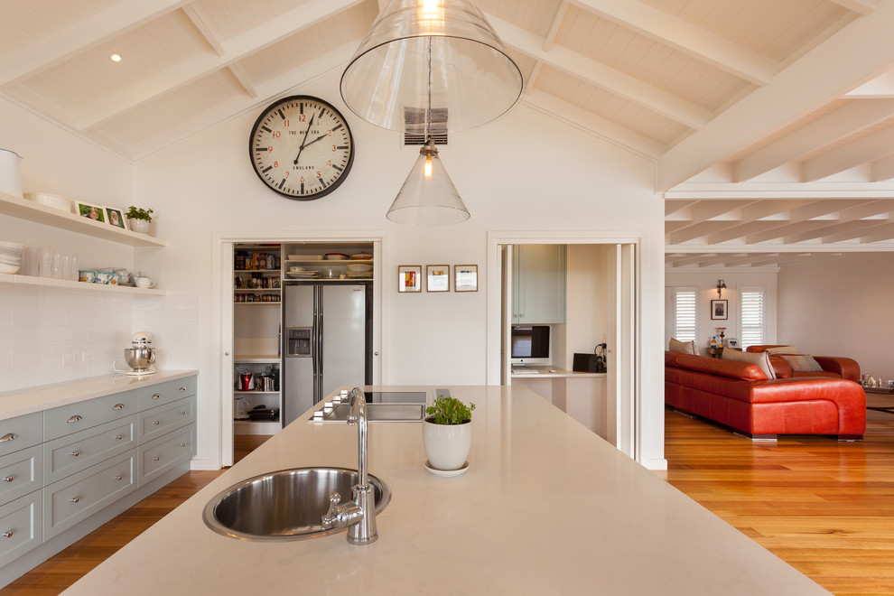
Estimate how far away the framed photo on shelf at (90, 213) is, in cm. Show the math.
Opposite edges: (74, 207), (105, 215)
Physical size ≈ 21.3 cm
Size in pixels = √((105 - 74)² + (215 - 207)²) = 32 px
Focal length ≈ 490 px
Depth = focal length · physical size / size in pixels = 490 · 21.3 / 32 = 326.2 cm
